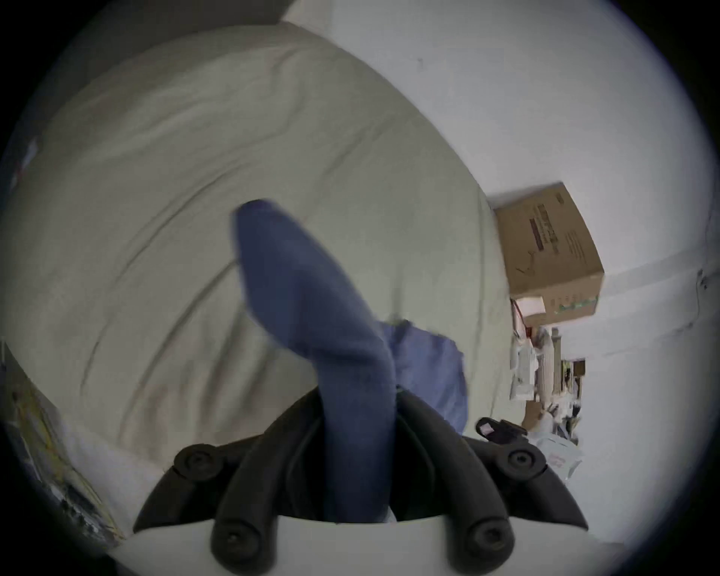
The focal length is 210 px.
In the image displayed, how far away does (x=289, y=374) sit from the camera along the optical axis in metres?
0.193

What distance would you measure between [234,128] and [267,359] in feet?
0.933

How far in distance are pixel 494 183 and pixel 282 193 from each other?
3.916ft

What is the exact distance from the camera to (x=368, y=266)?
28.7cm

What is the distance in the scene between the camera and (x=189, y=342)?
0.467 ft

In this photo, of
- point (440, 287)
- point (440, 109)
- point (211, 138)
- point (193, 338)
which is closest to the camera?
point (193, 338)

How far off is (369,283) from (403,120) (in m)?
0.584

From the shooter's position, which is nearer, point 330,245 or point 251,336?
point 251,336

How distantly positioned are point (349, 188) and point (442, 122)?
2.760 feet

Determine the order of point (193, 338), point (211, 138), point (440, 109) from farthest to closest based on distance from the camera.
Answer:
1. point (440, 109)
2. point (211, 138)
3. point (193, 338)

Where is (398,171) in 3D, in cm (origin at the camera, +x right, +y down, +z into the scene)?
(7.9, -24.5, 40.0)

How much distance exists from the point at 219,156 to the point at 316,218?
144 millimetres

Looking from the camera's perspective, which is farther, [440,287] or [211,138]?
[440,287]

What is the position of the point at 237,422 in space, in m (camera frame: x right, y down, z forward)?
(-0.112, 0.122, 0.149)

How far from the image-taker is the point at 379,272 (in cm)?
29.9

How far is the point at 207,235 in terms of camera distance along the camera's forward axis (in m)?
0.166

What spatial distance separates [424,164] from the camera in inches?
20.10

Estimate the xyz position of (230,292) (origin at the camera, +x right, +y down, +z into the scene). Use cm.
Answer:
(-12.0, 0.3, 17.4)

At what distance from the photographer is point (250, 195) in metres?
0.200

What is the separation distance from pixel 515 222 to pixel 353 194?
1102mm

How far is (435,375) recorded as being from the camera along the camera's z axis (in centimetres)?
32.6

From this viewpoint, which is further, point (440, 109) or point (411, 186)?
point (440, 109)

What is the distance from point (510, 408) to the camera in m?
0.646
